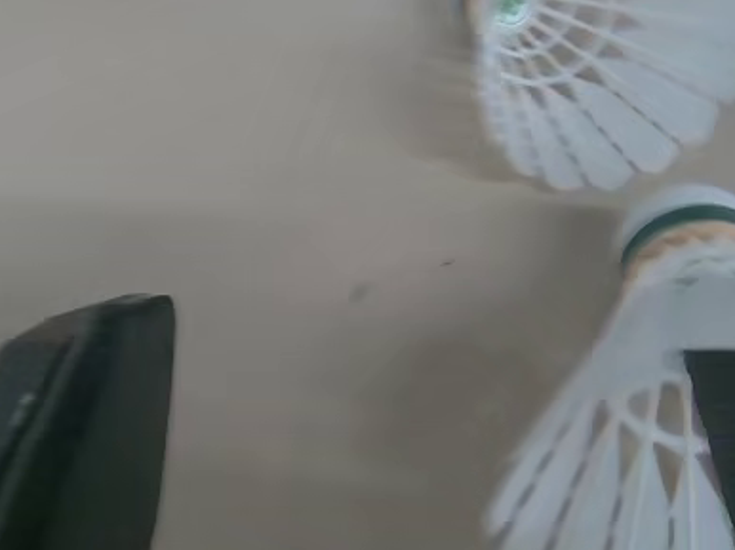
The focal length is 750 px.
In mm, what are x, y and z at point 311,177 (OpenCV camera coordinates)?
(-14, -24, 186)

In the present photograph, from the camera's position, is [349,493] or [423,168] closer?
[349,493]

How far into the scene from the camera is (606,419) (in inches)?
5.29

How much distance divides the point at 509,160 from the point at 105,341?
13.6 cm

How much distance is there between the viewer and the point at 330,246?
17.0 centimetres

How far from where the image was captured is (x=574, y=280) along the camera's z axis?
159 mm

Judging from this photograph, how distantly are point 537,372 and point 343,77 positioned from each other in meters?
0.11

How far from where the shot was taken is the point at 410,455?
132 mm

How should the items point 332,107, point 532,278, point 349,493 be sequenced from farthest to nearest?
point 332,107 → point 532,278 → point 349,493

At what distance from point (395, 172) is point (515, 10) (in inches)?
2.14

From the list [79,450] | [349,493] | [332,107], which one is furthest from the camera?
[332,107]

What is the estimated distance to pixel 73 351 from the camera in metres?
0.07

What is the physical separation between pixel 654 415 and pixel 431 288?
0.166 feet

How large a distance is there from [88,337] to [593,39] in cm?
15.5

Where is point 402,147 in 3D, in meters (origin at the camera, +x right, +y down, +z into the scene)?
(0.009, -0.033, 0.194)

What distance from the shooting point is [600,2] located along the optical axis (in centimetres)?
18.4

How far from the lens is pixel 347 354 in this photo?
0.15m

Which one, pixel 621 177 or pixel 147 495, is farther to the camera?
pixel 621 177

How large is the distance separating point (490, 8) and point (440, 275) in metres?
0.08

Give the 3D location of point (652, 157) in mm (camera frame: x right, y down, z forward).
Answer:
(69, -29, 181)

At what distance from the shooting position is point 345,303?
0.517 ft

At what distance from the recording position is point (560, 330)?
15.0cm
